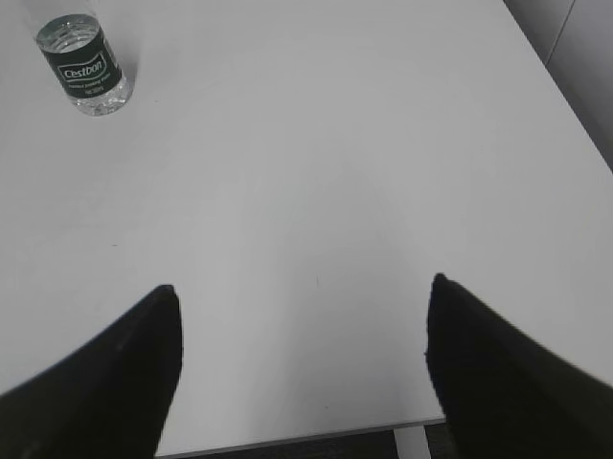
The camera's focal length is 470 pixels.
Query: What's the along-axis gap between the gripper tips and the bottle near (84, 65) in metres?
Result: 0.367
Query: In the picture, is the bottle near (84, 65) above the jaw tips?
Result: yes
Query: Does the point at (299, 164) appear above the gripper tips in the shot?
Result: yes
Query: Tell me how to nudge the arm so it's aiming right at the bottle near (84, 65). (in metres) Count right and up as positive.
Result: (-0.199, 0.015)
